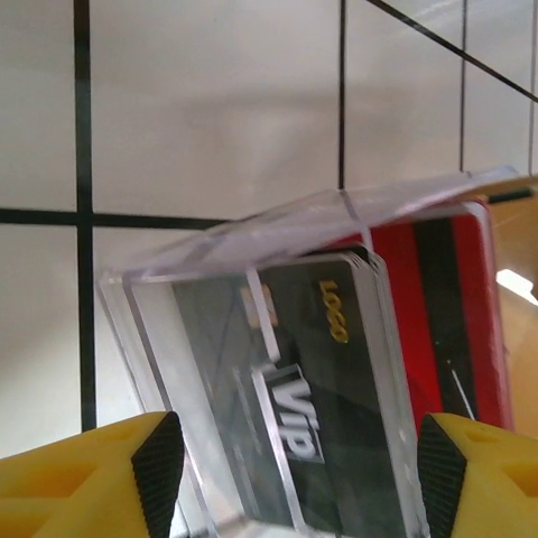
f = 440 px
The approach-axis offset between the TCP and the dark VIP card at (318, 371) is 2.1 cm.
